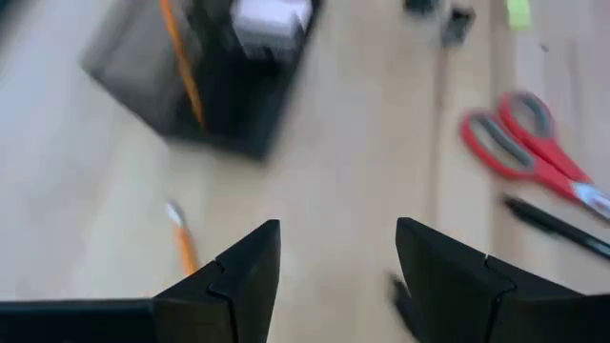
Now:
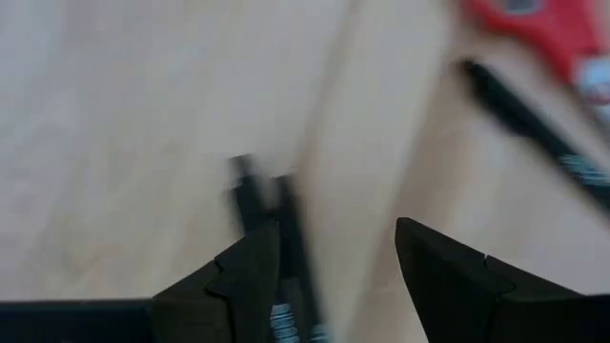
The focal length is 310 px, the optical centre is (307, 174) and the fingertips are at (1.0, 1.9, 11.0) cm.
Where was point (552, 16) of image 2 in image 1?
[545, 162]
